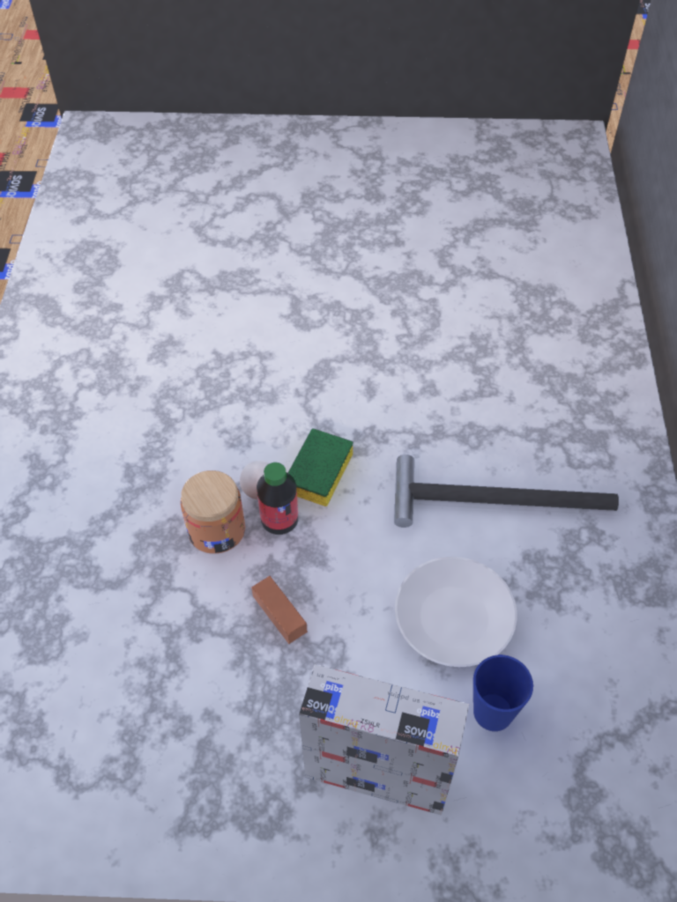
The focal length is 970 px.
Between the block at (x=279, y=609) and the box at (x=381, y=738), the object deeper in the scene is the block.
The sponge at (x=320, y=466) is at a depth of 1.41 metres.
The point at (x=495, y=603) sits 1.31 metres from the camera.
Of the point at (x=520, y=851) and the point at (x=495, y=577), the camera is closer to the point at (x=520, y=851).
